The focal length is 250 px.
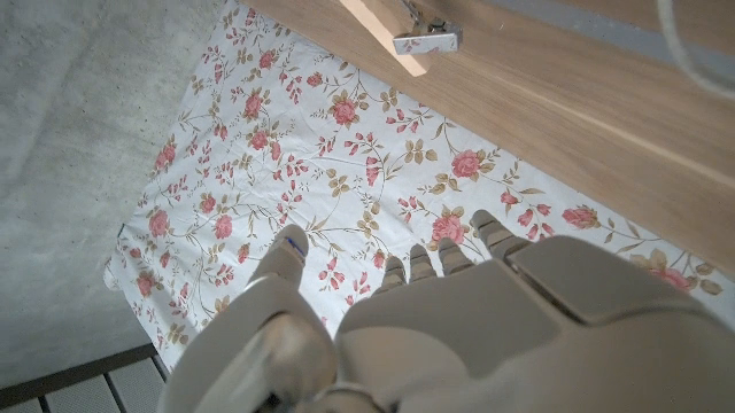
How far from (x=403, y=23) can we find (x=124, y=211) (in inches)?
42.22

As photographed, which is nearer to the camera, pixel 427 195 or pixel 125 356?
pixel 427 195

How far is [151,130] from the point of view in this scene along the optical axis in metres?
0.791

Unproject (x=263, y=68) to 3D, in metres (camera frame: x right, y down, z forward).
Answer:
(-0.281, -0.371, 0.684)

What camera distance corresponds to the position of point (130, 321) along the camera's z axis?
1.084 metres

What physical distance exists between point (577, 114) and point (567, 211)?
0.183m

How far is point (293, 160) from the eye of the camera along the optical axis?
1.985ft

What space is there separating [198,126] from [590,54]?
2.889ft

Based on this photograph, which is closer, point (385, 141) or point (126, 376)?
point (385, 141)

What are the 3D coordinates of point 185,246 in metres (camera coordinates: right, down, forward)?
(-0.499, 0.071, 0.695)

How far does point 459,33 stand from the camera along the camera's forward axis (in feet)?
0.623

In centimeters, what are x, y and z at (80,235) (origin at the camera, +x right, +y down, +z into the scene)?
(-91.2, 5.2, 80.7)

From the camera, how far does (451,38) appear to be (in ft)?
0.625

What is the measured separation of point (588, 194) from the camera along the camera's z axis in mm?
383

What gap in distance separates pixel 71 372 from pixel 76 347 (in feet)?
0.617

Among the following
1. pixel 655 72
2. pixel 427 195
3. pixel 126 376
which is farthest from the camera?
pixel 126 376

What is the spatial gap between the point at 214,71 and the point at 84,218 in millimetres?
585

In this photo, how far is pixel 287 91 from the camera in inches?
25.29

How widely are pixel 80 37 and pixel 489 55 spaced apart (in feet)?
3.000

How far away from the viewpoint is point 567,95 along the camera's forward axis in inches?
10.25

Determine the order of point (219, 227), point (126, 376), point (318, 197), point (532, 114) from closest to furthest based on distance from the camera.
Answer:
point (532, 114)
point (318, 197)
point (219, 227)
point (126, 376)

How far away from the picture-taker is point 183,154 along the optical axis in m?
0.758

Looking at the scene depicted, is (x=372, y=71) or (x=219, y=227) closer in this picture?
(x=372, y=71)
